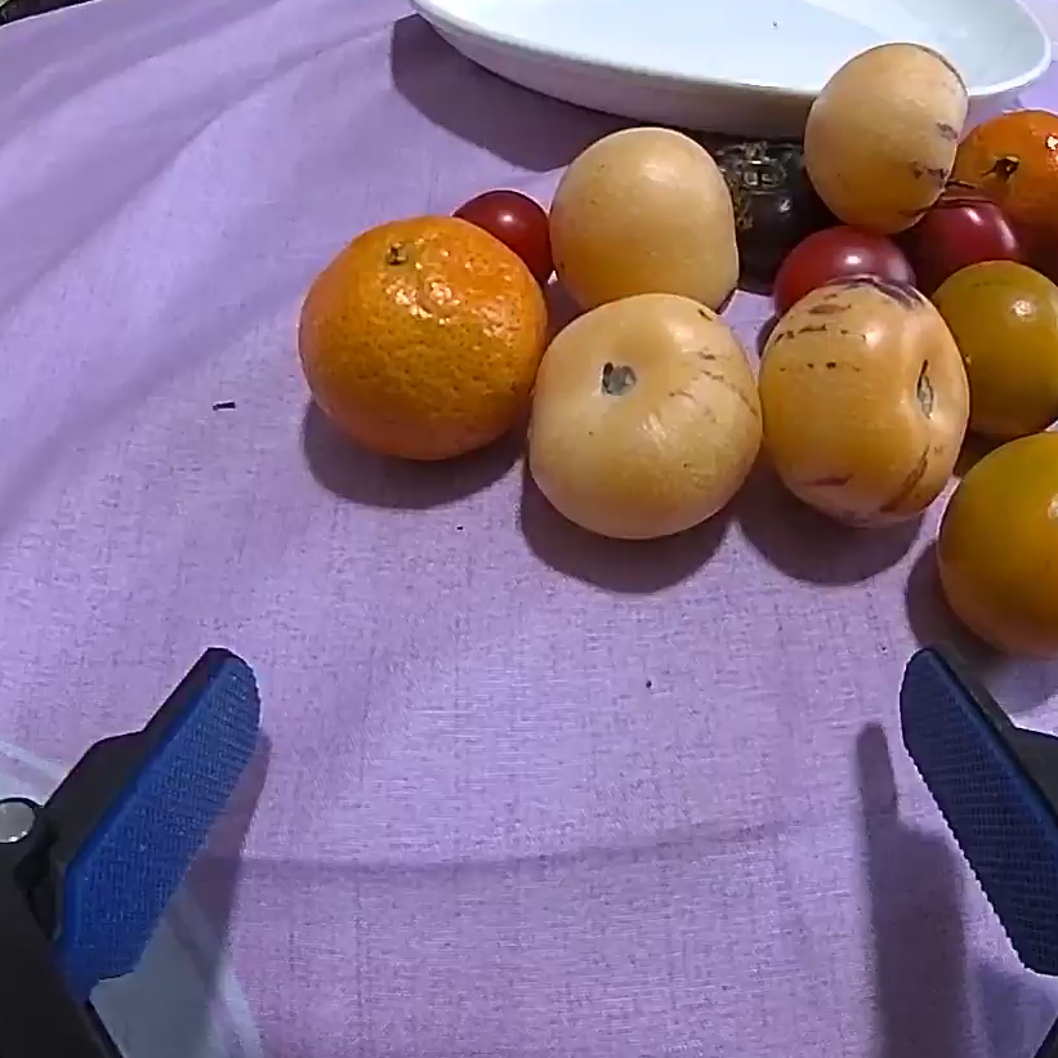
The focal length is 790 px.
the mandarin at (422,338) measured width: 4.4 cm
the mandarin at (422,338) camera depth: 12.8 cm
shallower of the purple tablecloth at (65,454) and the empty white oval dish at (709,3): The purple tablecloth
